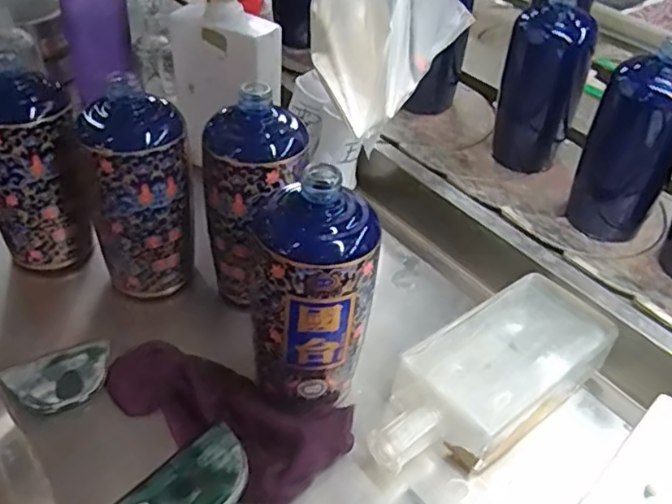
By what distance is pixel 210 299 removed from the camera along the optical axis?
0.592 m

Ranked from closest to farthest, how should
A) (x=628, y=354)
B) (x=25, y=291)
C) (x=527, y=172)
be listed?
(x=628, y=354) < (x=25, y=291) < (x=527, y=172)

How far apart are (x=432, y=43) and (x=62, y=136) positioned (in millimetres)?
327

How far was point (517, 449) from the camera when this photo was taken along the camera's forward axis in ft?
1.517

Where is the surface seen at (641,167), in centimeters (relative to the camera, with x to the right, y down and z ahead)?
(28.2, -7.8, 57.5)

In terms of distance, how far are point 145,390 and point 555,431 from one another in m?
0.312

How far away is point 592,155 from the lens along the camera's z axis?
59.4cm

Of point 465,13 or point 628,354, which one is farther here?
point 465,13

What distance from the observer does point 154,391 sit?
0.458 m

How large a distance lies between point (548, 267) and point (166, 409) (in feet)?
1.155

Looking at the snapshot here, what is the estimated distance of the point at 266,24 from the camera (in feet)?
1.990

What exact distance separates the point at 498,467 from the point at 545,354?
0.091 m

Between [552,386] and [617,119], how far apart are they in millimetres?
261

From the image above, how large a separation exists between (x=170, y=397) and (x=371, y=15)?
0.320 meters

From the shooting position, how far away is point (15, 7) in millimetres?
771

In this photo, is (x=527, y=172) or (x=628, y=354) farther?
(x=527, y=172)

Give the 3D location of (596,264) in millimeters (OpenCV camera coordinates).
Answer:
(246, 12, 587)

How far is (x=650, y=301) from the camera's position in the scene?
1.817 feet

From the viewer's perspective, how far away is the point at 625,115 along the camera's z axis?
1.823 feet

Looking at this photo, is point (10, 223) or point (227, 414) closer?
point (227, 414)

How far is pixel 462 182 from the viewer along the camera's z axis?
66.8 cm

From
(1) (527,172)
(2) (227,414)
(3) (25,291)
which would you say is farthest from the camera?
(1) (527,172)

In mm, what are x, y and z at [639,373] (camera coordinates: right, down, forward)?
(248, 99, 510)
